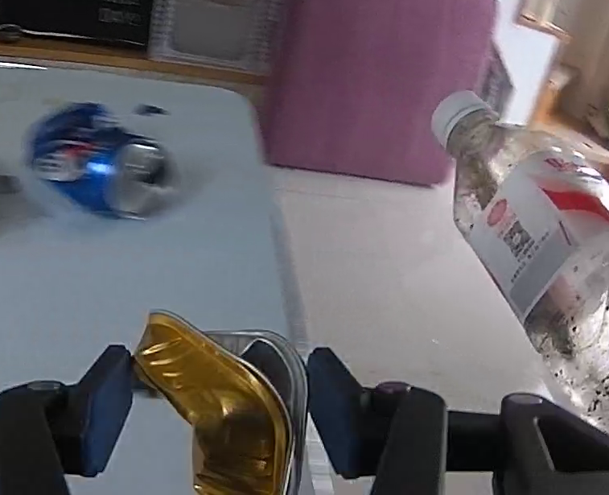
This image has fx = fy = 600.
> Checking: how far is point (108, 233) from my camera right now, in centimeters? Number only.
38.1
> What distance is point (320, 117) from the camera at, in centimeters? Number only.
196.2
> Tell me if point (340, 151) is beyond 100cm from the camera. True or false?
true
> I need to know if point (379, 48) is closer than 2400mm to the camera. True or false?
true
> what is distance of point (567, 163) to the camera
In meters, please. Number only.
0.222
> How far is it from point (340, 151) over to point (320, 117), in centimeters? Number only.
15.2
